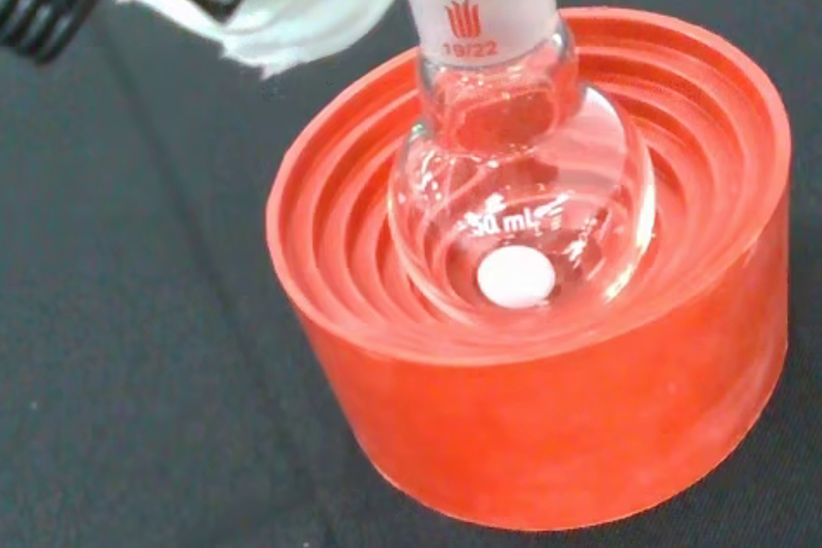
Q1. Width across the small white pill-shaped stir bar, please. Report lengths in mm.
A1. My estimate is 13 mm.

